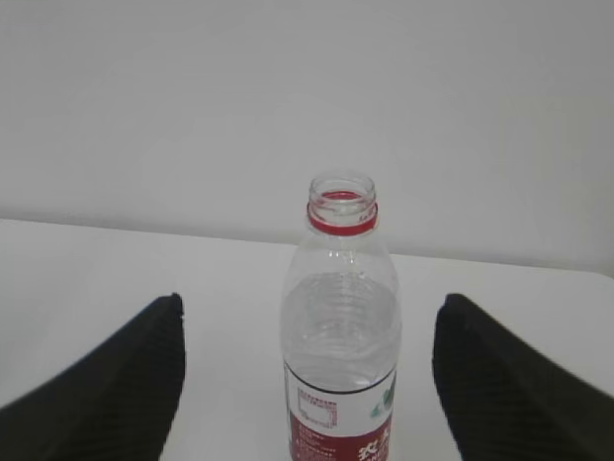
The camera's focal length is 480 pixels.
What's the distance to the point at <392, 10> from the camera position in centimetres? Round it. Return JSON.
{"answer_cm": 39}

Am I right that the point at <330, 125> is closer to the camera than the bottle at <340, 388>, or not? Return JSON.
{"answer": false}

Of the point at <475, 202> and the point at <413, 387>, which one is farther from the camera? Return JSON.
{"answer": "point at <475, 202>"}

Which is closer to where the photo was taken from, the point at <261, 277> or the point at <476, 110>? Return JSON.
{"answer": "point at <476, 110>"}

